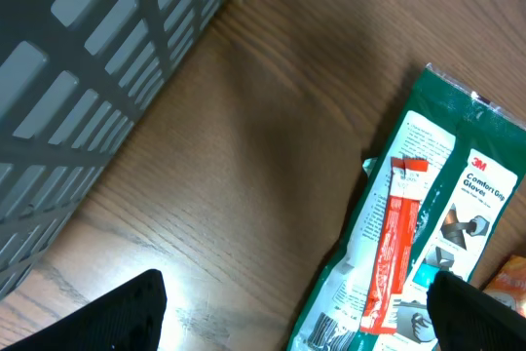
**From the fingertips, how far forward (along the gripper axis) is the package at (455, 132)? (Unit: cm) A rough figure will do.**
19 cm

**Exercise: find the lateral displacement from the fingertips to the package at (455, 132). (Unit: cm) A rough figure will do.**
right 14 cm

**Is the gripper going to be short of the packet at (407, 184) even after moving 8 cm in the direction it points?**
yep

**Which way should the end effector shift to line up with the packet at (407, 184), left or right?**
right

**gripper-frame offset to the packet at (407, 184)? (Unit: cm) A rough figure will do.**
right 10 cm, down 5 cm, forward 17 cm

